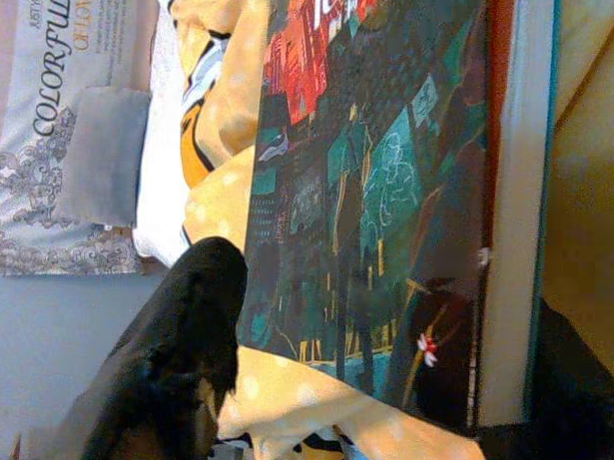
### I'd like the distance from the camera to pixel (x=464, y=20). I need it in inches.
2.8 in

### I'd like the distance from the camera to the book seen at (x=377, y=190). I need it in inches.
4.1 in

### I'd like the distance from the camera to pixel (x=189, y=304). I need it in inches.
2.9 in

